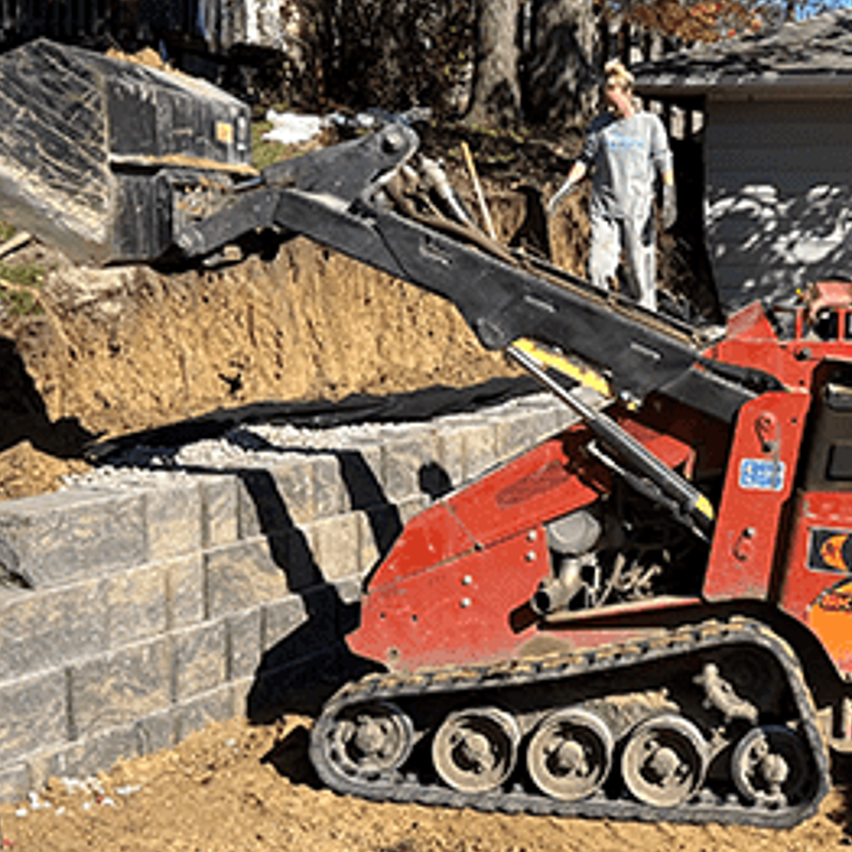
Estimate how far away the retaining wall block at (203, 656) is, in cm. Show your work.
Edge pixels: (223, 622), (174, 701)
True size ~ 30.8 cm
Size in the image = sqrt((223 - 174)**2 + (701 - 622)**2) = 93 px
Focal length ~ 1770 px
Depth = focal length * true size / size in the image = 1770 * 30.8 / 93 = 586.2 cm
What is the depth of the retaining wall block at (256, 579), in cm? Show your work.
Edge pixels: (204, 590), (318, 567)
True size ~ 39.9 cm
Size in the image = sqrt((318 - 204)**2 + (590 - 567)**2) = 116 px
Depth = focal length * true size / size in the image = 1770 * 39.9 / 116 = 608.8 cm
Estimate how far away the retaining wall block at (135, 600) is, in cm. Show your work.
Edge pixels: (135, 567), (135, 640)
True size ~ 23.2 cm
Size in the image = 640 - 567 = 73 px
Depth = focal length * true size / size in the image = 1770 * 23.2 / 73 = 562.5 cm
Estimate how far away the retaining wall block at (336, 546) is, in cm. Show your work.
Edge pixels: (331, 515), (359, 590)
True size ~ 29.6 cm
Size in the image = sqrt((359 - 331)**2 + (590 - 515)**2) = 80 px
Depth = focal length * true size / size in the image = 1770 * 29.6 / 80 = 654.9 cm
